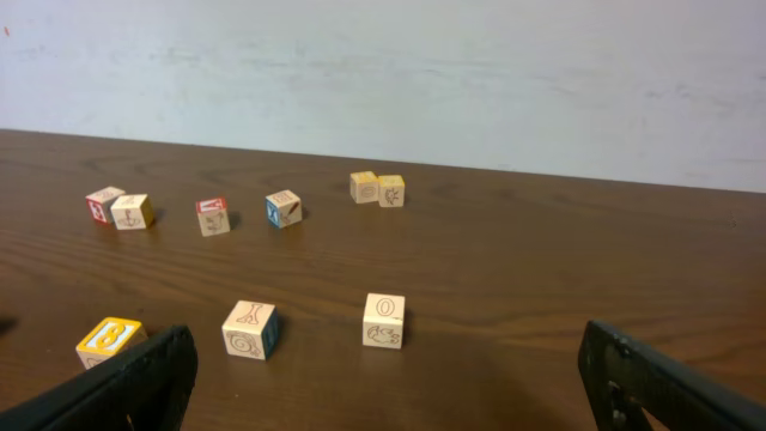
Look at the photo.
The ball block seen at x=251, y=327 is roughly 41 millimeters across.
